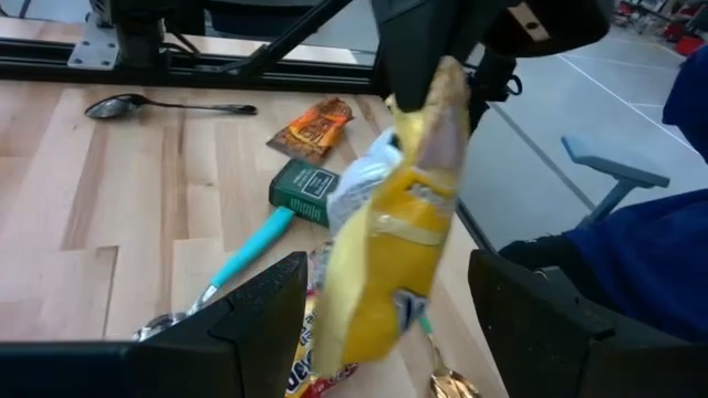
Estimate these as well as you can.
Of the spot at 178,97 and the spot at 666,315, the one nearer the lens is the spot at 178,97.
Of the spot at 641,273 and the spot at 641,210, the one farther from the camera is the spot at 641,210.
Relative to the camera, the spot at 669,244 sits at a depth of 62.9 centimetres.
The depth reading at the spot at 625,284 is 64.6 centimetres.
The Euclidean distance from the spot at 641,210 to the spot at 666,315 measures 23.8 centimetres.
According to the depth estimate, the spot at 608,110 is 263.4 centimetres from the camera.
